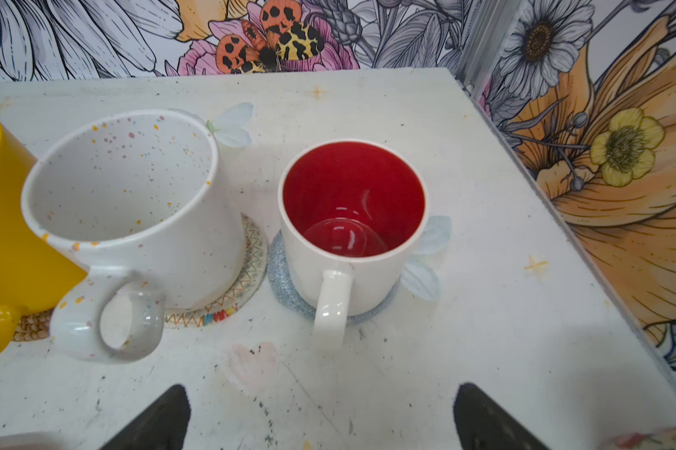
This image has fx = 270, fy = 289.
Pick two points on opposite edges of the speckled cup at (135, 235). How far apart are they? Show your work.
Actual size ≈ 12.0 cm
Opposite edges: (108, 117), (160, 338)
Size in the image = √((160 − 108)² + (338 − 117)²) = 227 px
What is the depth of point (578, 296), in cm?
22.1
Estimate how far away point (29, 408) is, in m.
0.17
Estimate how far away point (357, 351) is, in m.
0.19
